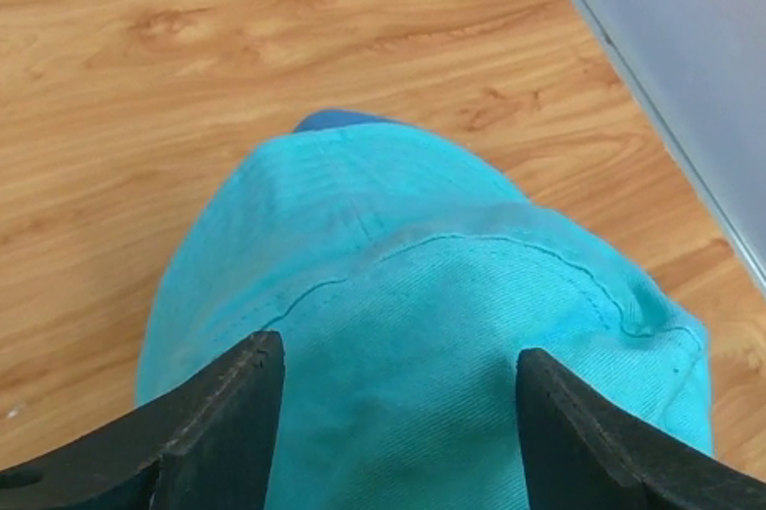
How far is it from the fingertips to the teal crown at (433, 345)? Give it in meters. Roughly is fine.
0.01 m.
